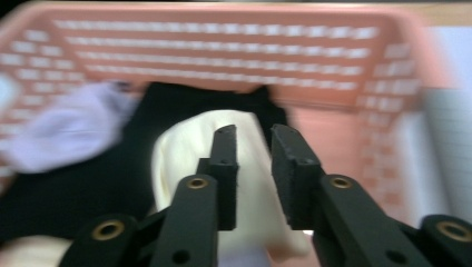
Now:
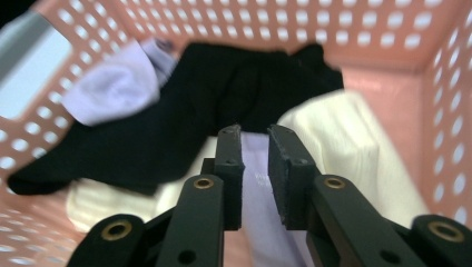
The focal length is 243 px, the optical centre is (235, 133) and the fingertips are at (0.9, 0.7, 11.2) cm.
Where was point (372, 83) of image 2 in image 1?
[313, 122]
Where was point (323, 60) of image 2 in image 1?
[270, 101]
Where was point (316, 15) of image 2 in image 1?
[265, 60]
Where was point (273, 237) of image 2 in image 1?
out of view
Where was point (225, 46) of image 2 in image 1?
[185, 86]
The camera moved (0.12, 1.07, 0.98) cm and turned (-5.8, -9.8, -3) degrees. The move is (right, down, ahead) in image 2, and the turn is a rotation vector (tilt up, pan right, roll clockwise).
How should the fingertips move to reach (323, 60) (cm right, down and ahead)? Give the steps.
Same point in image 1: (270, 101)
Lens distortion: small
Without the rotation = (270, 101) rotated by (5.8, 9.8, 3) degrees = (317, 77)
Shift in y = 77 − 60 = 17 px
Pixels from centre = 77 − 133 = -56 px
Depth = (focal length × move down − pixels from centre × move ahead) / shift = (243 × 1.07 − (-56) × 0.98) / 17 = (260.01 − (-54.88)) / 17 = 314.89 / 17 = 18.5 cm
Right of the camera = (x − centre x) × depth / focal length = (323 − 235) × 18.5 / 243 = 6.7 cm
Down from the camera = (y − centre y) × depth / focal length = (60 − 133) × 18.5 / 243 = -5.6 cm
From the fingertips = (right, down, depth) − fingertips = (6.7, -5.6, 18.5) − (0.9, 0.7, 11.2) = (5.8, -6.3, 7.3) cm
If I closed now, would that point be between the fingertips? no
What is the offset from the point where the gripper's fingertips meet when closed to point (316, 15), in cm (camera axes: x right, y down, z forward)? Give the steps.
Same point in image 1: (265, 60)
Lens distortion: small, but the shift is too small to rely on once the turn is undone
Depth ≈ 17.1 cm
Right of the camera = (x − centre x) × depth / focal length = (316 − 235) × 17.1 / 243 = 5.7 cm
Down from the camera = (y − centre y) × depth / focal length = (15 − 133) × 17.1 / 243 = -8.3 cm
From the fingertips = (right, down, depth) − fingertips = (5.7, -8.3, 17.1) − (0.9, 0.7, 11.2) = (4.8, -9.0, 5.9) cm
If I closed now, would that point be between the fingertips? no
